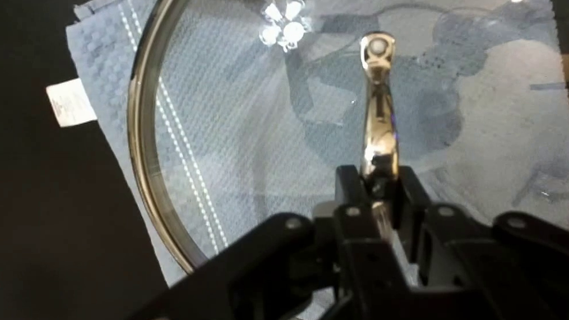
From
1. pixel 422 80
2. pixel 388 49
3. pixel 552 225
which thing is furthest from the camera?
pixel 422 80

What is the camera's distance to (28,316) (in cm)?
41.5

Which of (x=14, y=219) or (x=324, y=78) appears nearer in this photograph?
(x=324, y=78)

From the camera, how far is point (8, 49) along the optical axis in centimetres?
33.9

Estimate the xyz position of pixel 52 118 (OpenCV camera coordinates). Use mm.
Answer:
(-186, -33, 348)

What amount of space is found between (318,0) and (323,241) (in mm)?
163

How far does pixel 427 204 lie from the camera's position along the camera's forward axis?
0.137 metres

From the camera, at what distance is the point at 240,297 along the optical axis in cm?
9.8

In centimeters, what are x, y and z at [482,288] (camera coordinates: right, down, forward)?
(4.2, 2.7, 8.8)

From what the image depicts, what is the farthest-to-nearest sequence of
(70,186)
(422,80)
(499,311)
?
(70,186), (422,80), (499,311)

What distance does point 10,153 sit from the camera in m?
0.366

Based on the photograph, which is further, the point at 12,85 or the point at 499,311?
the point at 12,85

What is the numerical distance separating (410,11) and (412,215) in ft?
0.491

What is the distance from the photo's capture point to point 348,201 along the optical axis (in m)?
0.138

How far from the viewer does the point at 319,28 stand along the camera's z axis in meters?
0.246

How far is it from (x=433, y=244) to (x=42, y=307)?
410 mm

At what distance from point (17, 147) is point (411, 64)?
12.68 inches

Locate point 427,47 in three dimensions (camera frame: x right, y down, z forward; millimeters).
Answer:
(86, -67, 249)

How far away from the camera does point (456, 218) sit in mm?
124

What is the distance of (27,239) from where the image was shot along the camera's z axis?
38.8cm

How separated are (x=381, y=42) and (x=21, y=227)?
36.5cm

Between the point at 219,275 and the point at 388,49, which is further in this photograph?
the point at 388,49

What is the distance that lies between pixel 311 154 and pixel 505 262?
18.3 cm
